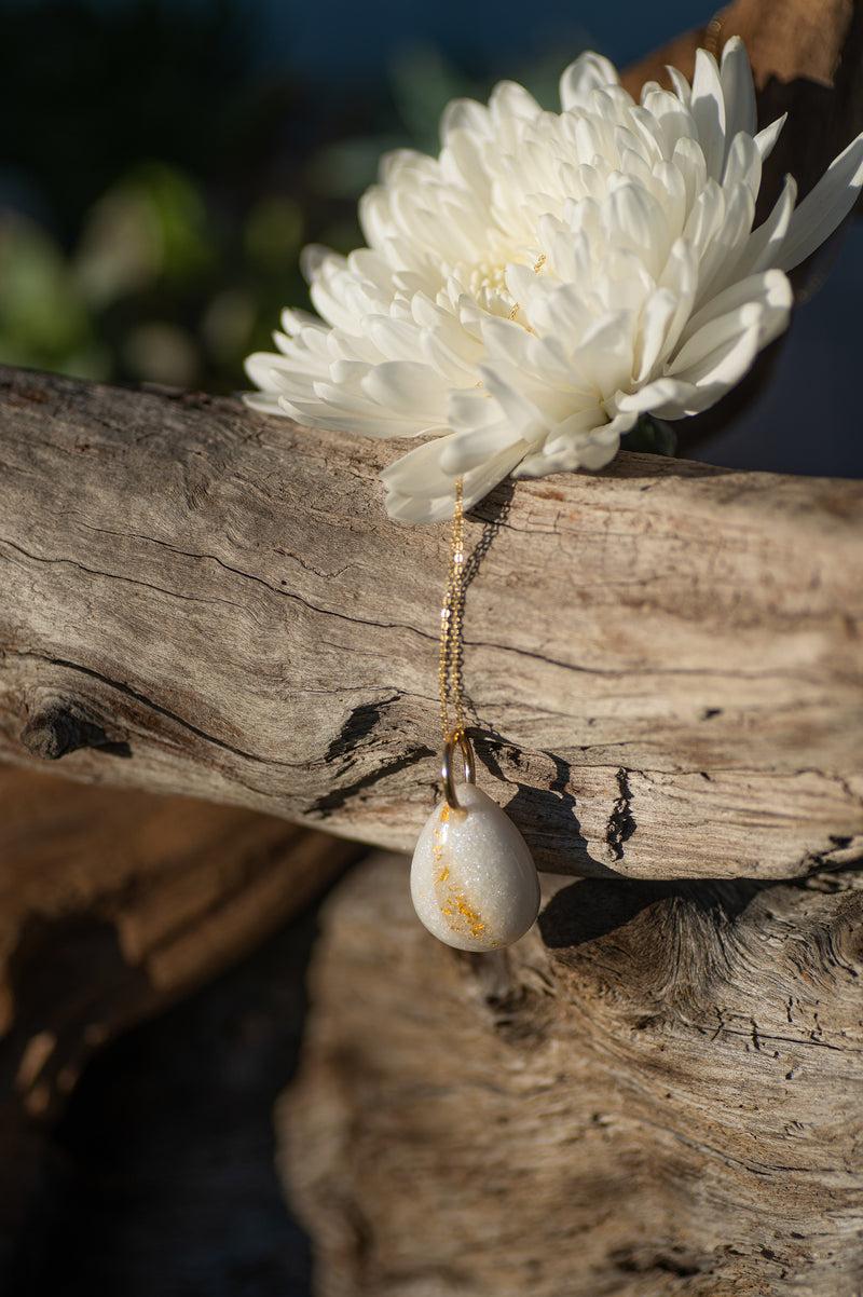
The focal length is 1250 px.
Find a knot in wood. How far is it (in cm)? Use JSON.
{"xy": [62, 731], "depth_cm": 15.7}
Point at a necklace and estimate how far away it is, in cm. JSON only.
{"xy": [465, 819], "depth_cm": 14.2}
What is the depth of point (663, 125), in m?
0.138
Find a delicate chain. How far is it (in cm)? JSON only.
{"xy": [454, 631], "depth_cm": 14.3}
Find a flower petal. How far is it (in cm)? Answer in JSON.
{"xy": [709, 111], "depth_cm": 14.3}
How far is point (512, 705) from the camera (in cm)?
14.3
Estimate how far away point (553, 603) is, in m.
0.139
